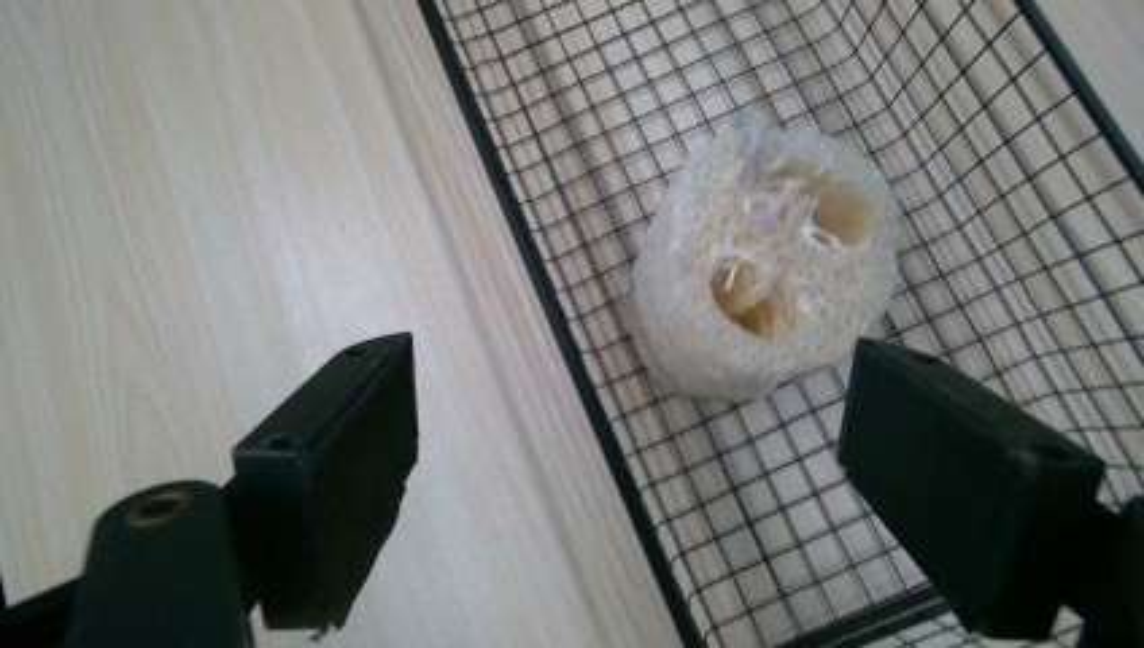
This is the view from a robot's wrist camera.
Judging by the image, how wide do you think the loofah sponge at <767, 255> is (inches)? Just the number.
2.3
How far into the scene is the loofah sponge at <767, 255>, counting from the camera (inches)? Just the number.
5.6
